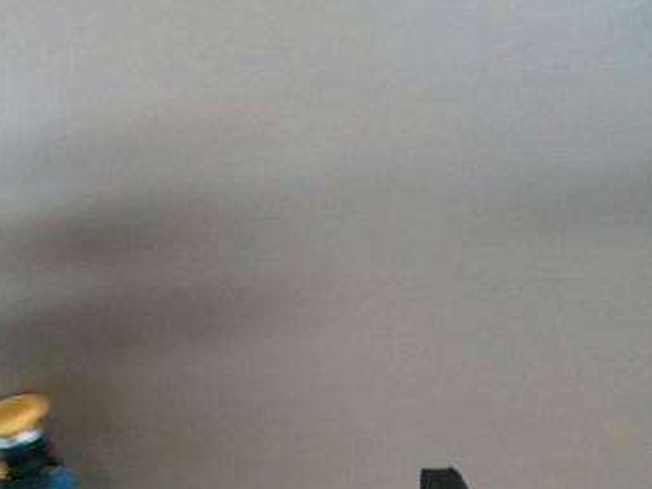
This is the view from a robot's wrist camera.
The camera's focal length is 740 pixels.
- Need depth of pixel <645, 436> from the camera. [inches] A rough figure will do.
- 18in
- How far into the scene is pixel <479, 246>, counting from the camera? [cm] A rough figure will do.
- 43cm
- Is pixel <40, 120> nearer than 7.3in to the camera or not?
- No
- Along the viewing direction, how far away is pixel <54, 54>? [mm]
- 392mm
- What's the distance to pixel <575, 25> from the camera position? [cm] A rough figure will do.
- 40cm
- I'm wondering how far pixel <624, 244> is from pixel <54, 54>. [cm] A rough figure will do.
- 34cm
